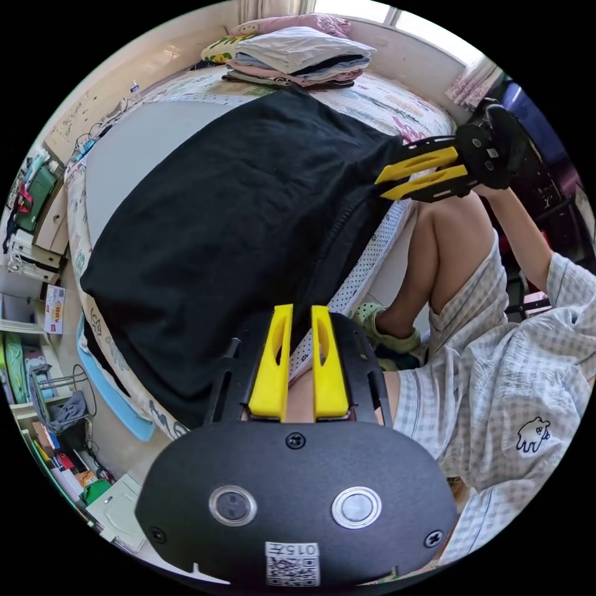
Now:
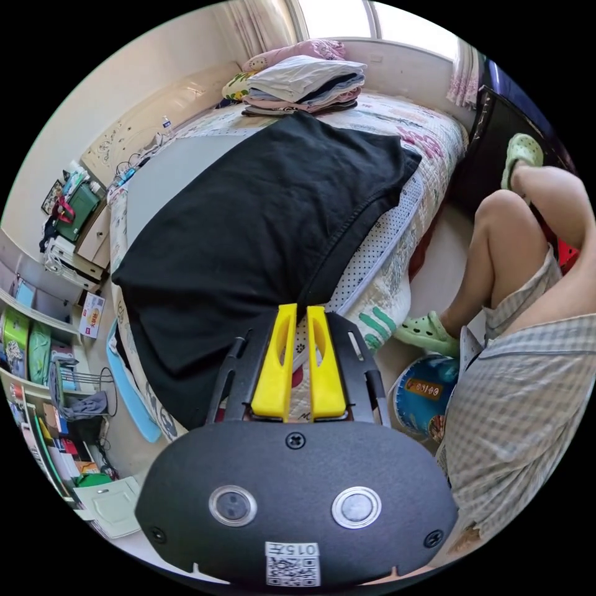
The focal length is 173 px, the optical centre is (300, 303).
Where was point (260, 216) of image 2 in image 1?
[255, 214]
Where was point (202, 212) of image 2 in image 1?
[182, 202]
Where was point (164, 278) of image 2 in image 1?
[147, 285]
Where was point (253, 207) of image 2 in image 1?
[245, 201]
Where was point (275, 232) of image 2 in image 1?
[274, 236]
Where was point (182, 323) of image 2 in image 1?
[181, 338]
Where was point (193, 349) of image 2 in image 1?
[199, 365]
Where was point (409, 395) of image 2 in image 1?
hidden
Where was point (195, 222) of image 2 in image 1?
[175, 215]
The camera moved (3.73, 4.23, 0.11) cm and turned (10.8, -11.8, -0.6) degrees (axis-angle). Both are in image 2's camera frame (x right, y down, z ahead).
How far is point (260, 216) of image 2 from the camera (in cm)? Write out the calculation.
Same point in image 1: (255, 214)
Lens distortion: too large to triangulate
Estimated depth ~ 18.9 cm
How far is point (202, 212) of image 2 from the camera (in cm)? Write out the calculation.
Same point in image 1: (182, 202)
Lens distortion: too large to triangulate
Estimated depth ~ 21.2 cm
